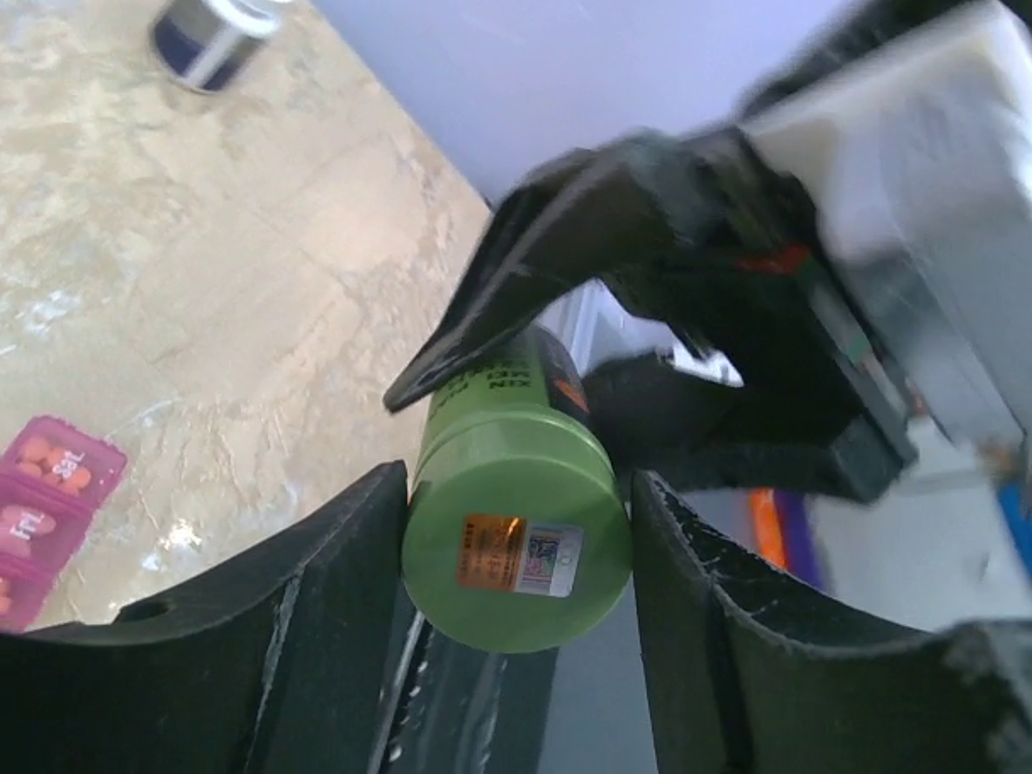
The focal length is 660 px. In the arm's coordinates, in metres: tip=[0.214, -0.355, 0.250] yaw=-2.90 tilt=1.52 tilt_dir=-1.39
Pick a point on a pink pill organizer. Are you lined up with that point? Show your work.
Pink pill organizer: pixel (58, 472)
Going straight down, the gripper lands at: (517, 481)
Offset right in the image: about -0.049 m
Offset up in the image: about 0.059 m
Image right, in the arm's axes = (cos(yaw), sin(yaw)) = (cos(-2.90), sin(-2.90)) = (-0.971, -0.239)
Image up, in the arm's axes = (-sin(yaw), cos(yaw)) = (0.239, -0.971)
Move = offset right * image right + offset up * image up = -0.049 * (-0.971, -0.239) + 0.059 * (0.239, -0.971) = (0.062, -0.046) m
Goal = tip + move = (0.214, -0.355) + (0.062, -0.046) = (0.276, -0.401) m
Length of the move = sqrt(0.062^2 + (-0.046)^2) = 0.077 m
Lined up (within 0.02 m)? 0.077 >= 0.02, so no
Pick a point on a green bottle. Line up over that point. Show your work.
Green bottle: pixel (518, 527)
Going straight down, the gripper lands at: (517, 481)
Offset right in the image: about -0.003 m
Offset up in the image: about -0.014 m
Image right, in the arm's axes = (cos(yaw), sin(yaw)) = (cos(-2.90), sin(-2.90)) = (-0.971, -0.239)
Image up, in the arm's axes = (-sin(yaw), cos(yaw)) = (0.239, -0.971)
Move = offset right * image right + offset up * image up = -0.003 * (-0.971, -0.239) + (-0.014) * (0.239, -0.971) = (0.000, 0.014) m
Goal = tip + move = (0.214, -0.355) + (0.000, 0.014) = (0.214, -0.341) m
Length of the move = sqrt(0.000^2 + 0.014^2) = 0.014 m
Already lined up (within 0.02 m)? 0.014 < 0.02, so yes
